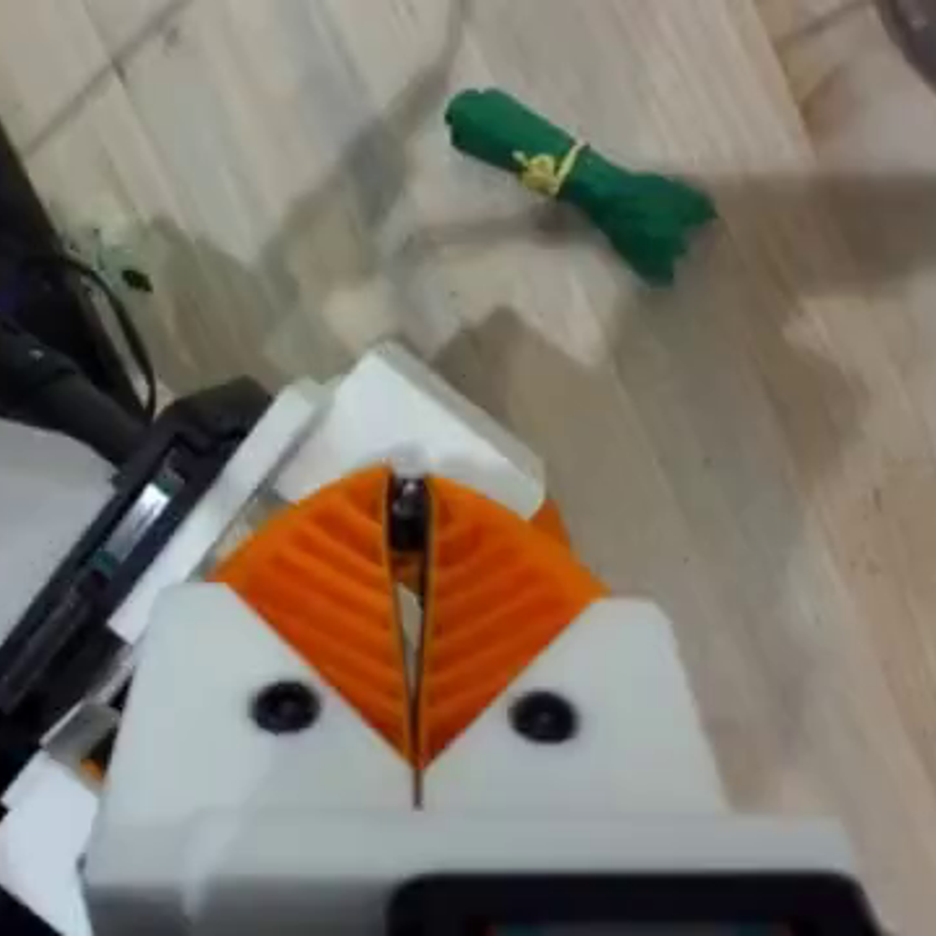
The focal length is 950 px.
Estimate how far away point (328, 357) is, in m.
0.399
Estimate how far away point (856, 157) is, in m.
0.333
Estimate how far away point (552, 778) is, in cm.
11.8
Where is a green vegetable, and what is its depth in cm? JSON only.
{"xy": [575, 170], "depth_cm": 33.7}
